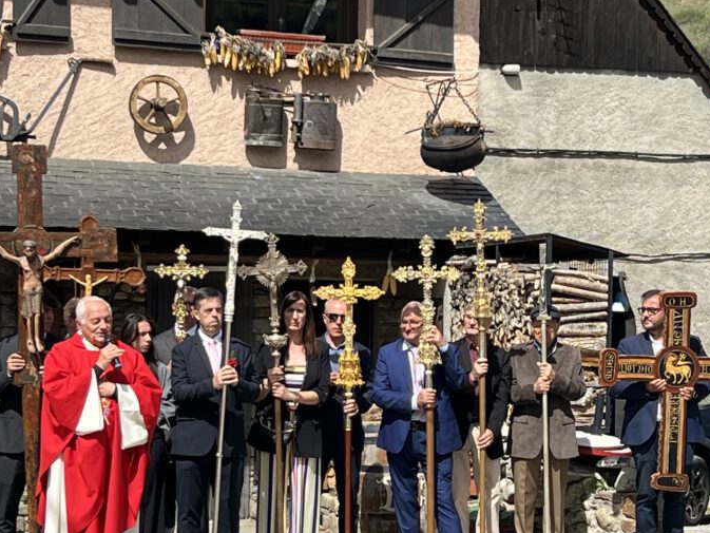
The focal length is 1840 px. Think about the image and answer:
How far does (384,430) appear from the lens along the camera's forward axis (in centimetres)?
1189

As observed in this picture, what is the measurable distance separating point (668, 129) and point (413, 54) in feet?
9.39

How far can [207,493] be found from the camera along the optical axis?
1141 cm

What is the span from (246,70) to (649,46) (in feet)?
14.0

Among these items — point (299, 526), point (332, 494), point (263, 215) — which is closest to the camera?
point (299, 526)

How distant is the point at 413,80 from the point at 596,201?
2.28 meters

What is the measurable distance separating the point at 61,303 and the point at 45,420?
6.25 m

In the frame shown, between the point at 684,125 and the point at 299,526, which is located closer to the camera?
the point at 299,526

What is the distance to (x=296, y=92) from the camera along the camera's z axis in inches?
685

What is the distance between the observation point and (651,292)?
40.0 feet

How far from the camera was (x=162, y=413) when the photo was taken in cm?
1157

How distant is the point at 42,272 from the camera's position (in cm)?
1133

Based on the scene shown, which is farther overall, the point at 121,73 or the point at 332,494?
the point at 121,73

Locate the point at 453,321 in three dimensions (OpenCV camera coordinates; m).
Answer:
(0.91, 0.51, 17.03)

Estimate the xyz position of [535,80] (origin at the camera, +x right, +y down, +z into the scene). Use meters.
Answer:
(1.79, -1.84, 18.25)

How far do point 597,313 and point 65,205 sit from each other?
506 cm

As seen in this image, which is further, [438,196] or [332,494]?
[438,196]

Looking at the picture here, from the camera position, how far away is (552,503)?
12.1 metres

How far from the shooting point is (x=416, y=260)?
665 inches

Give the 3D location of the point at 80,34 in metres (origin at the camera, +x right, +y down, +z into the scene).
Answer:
(-2.49, -2.11, 16.78)

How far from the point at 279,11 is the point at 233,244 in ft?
21.4

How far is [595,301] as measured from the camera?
17.3 meters

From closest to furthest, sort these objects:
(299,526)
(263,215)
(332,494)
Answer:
(299,526)
(332,494)
(263,215)
